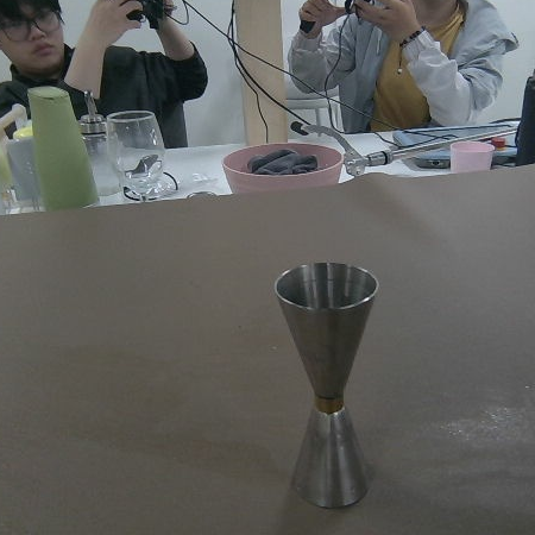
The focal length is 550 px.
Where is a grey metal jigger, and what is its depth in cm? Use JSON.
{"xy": [326, 297], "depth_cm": 27.5}
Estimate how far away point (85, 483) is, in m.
0.298
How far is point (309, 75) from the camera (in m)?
1.532
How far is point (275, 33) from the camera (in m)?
1.210
